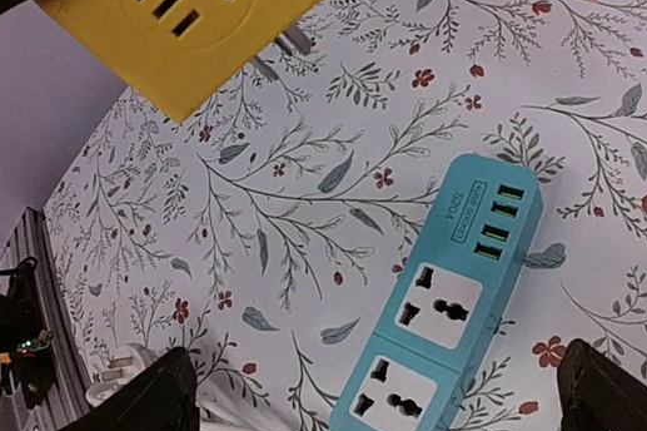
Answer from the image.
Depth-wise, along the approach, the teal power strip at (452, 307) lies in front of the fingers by 7.5 centimetres.
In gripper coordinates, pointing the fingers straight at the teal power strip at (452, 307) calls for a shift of 3.6 centimetres right and 5.4 centimetres down.
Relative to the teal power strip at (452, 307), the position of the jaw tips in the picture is lower.
